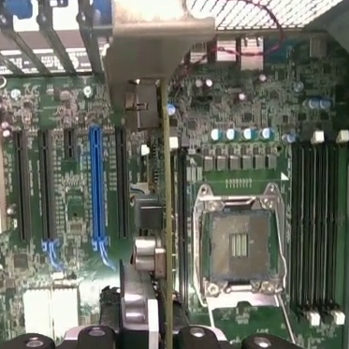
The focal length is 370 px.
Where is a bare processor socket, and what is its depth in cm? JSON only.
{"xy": [238, 245], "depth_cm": 30.5}
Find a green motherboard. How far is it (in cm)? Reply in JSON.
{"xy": [243, 119], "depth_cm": 29.8}
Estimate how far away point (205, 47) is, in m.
0.278
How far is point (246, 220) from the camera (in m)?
0.303
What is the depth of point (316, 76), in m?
0.296
